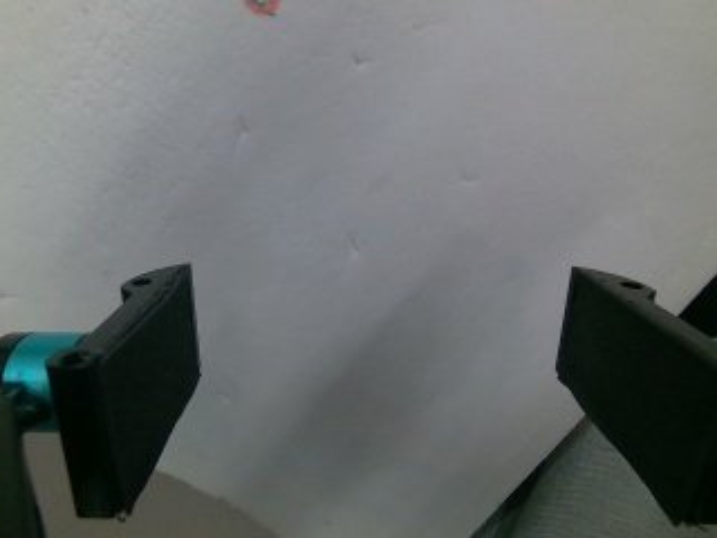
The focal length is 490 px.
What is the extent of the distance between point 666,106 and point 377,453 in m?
0.133

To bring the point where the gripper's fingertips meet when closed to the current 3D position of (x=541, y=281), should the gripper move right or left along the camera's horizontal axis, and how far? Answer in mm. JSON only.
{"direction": "right", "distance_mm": 51}

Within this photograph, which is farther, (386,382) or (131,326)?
(386,382)

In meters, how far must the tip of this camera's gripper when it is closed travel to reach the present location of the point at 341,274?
0.035

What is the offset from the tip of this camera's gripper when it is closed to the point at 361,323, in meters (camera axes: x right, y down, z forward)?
(-0.002, 0.009, 0.036)

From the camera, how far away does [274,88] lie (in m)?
0.139

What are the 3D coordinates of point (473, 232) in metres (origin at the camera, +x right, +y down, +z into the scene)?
(0.034, -0.011, 0.147)

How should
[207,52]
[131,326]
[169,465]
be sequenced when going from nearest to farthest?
[131,326], [207,52], [169,465]

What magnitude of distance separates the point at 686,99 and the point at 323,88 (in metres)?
0.101

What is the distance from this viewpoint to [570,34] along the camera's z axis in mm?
137

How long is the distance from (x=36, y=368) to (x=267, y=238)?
0.267 feet

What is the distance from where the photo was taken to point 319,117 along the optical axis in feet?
0.461

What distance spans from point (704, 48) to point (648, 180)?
3.7 centimetres

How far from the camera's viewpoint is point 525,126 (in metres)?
0.142

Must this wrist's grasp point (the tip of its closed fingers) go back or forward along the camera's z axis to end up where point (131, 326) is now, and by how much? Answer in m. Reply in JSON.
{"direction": "back", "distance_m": 0.040}

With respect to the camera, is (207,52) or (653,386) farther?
(207,52)

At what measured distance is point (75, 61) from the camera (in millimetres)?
138

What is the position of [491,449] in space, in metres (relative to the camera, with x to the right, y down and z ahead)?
(0.042, 0.058, 0.157)

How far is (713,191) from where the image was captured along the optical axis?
0.474 ft

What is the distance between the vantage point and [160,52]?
0.137 metres

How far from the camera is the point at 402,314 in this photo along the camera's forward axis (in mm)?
150

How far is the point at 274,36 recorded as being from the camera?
0.137 metres

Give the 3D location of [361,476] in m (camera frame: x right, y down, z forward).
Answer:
(0.001, 0.067, 0.158)

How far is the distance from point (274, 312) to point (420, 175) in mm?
60

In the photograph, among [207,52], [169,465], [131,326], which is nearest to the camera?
[131,326]

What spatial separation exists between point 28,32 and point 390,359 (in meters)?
0.145

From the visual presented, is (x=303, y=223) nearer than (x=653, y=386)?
No
